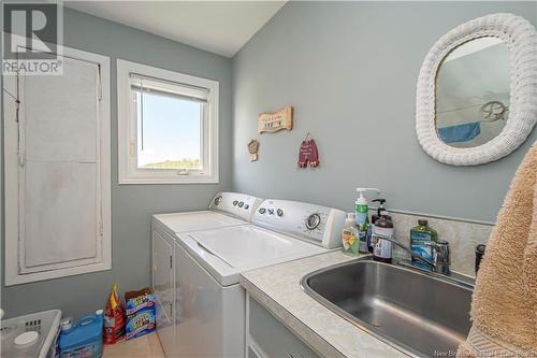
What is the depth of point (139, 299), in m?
1.829
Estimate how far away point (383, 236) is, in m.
0.965
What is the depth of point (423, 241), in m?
0.899
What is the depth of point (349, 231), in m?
1.032
